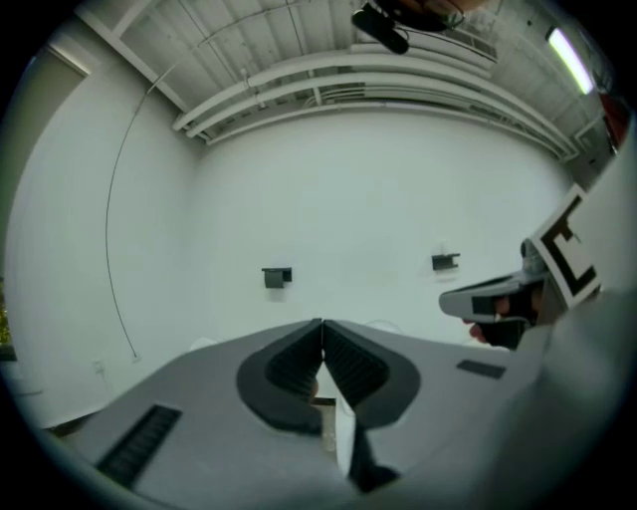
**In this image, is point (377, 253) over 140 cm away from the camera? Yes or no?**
No.

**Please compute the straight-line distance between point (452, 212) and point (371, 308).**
Approx. 93.1 cm.

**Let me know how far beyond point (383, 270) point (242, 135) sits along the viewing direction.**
Approx. 29.2 cm.

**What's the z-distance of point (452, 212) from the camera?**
Approx. 89.3 cm.

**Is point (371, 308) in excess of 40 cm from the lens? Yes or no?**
Yes.

